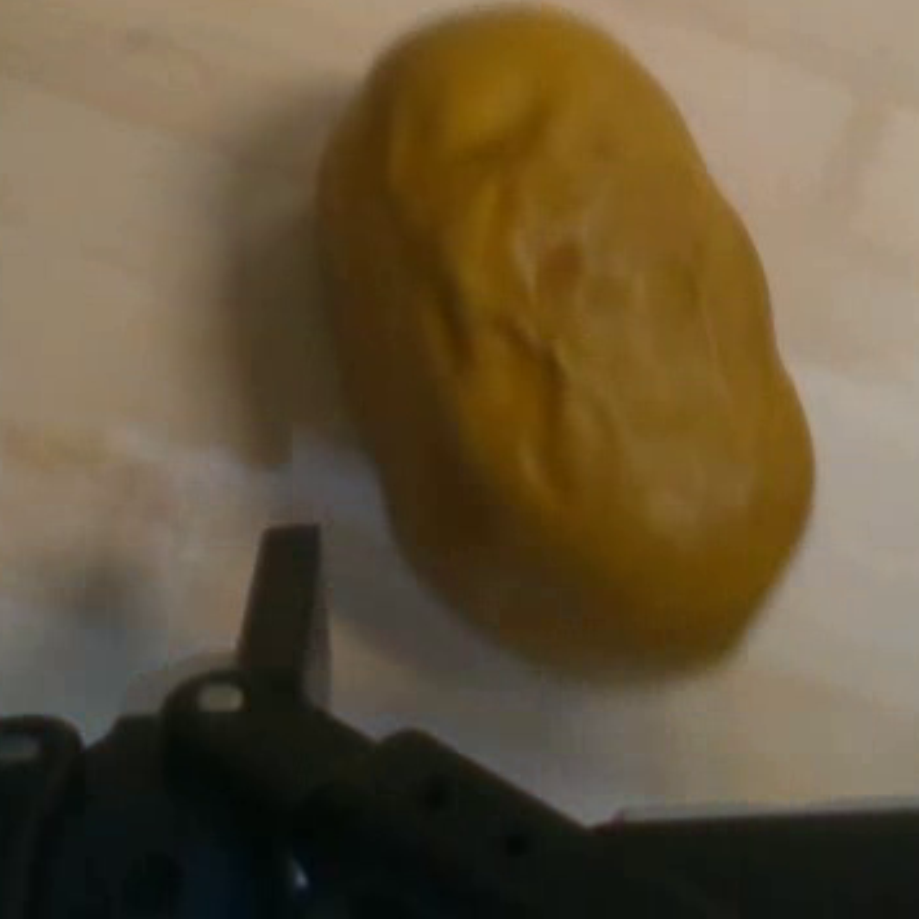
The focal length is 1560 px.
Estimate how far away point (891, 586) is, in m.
0.265
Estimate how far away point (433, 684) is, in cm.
24.6
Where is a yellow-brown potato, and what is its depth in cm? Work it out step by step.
Location: (573, 394)
Edge pixels: (464, 13), (651, 668)
Size in the image = sqrt((651 - 464)^2 + (668 - 13)^2) = 681 px
Physical size: about 9.3 cm
Depth = focal length * physical size / size in the image = 1560 * 9.3 / 681 = 21.3 cm
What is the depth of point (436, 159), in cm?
20.7
